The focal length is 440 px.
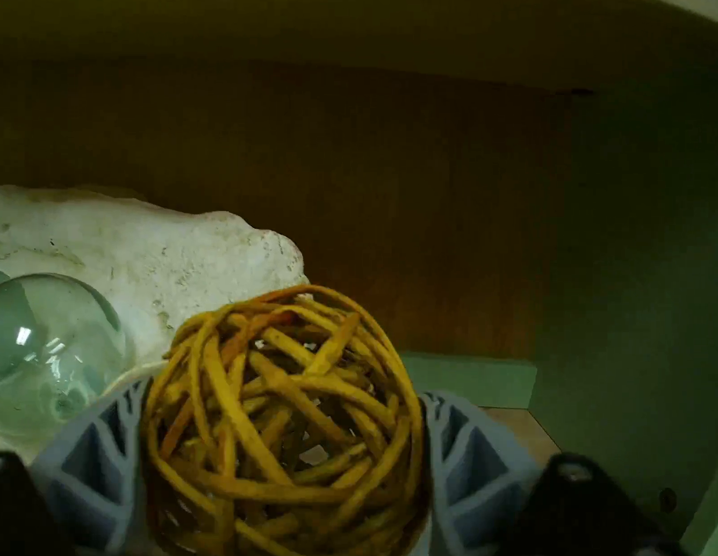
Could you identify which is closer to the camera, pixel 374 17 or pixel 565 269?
pixel 374 17

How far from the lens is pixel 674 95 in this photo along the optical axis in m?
0.301

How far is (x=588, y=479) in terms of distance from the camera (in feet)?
0.245

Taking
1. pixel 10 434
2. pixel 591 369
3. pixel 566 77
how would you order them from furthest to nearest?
1. pixel 591 369
2. pixel 566 77
3. pixel 10 434

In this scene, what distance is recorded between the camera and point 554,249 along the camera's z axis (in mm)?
476

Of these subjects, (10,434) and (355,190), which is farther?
(355,190)

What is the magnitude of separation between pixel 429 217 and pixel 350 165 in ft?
0.316

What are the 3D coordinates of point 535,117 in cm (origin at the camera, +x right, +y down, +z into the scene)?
(17.8, -15.8, 43.9)

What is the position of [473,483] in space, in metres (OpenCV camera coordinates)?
(0.025, 0.044, 0.094)

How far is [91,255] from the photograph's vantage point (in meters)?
0.290

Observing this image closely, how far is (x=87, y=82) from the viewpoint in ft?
1.273

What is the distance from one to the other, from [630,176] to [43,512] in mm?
427

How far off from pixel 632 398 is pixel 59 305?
40.8cm

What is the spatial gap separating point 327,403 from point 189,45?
1.153 feet

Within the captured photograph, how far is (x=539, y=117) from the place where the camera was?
0.440 m

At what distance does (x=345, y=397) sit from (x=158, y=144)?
1.332ft

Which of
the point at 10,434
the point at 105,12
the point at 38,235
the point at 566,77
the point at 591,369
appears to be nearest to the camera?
the point at 10,434

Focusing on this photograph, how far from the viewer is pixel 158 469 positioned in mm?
84

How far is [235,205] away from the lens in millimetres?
435

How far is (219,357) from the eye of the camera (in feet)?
0.311

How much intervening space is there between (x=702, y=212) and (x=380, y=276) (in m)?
0.281

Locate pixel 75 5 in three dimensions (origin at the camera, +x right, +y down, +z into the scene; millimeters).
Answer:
(-163, -163, 214)
